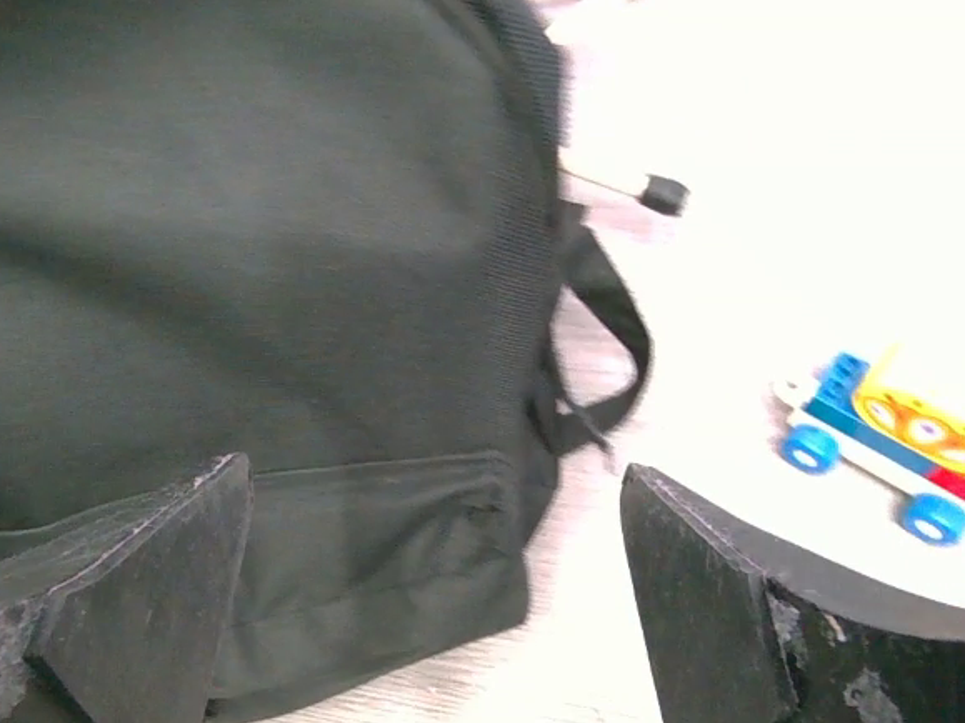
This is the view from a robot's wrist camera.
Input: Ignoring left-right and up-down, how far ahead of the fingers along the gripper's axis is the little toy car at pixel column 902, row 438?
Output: 0.116 metres
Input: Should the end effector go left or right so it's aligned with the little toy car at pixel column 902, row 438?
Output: Right
